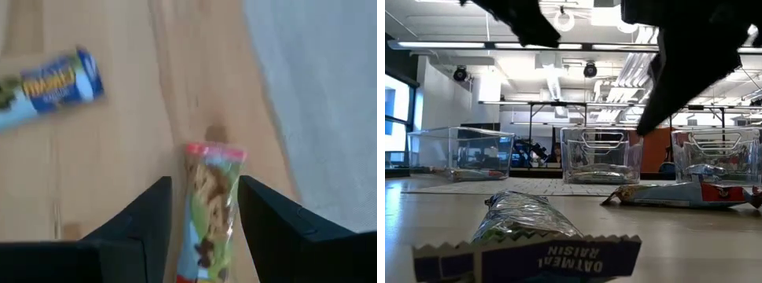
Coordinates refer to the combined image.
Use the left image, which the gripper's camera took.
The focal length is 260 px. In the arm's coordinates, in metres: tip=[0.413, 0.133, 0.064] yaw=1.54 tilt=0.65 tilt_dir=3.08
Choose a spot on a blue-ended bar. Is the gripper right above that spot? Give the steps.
Blue-ended bar: at (20, 93)
Going straight down, the gripper lands at: (196, 195)
Gap right in the image ≈ -0.118 m
Gap up in the image ≈ 0.066 m
Image right, in the arm's axes = (cos(yaw), sin(yaw)) = (cos(1.54), sin(1.54)) = (0.031, 1.000)
Image up, in the arm's axes = (-sin(yaw), cos(yaw)) = (-1.000, 0.031)
Move = gap right × image right + gap up × image up = -0.118 × (0.031, 1.000) + 0.066 × (-1.000, 0.031) = (-0.070, -0.116) m
Target = tip + move = (0.413, 0.133) + (-0.070, -0.116) = (0.343, 0.017) m
Length of the move = √((-0.070)² + (-0.116)²) = 0.135 m
Lined up (within 0.02 m)? 0.135 ≥ 0.02, so no
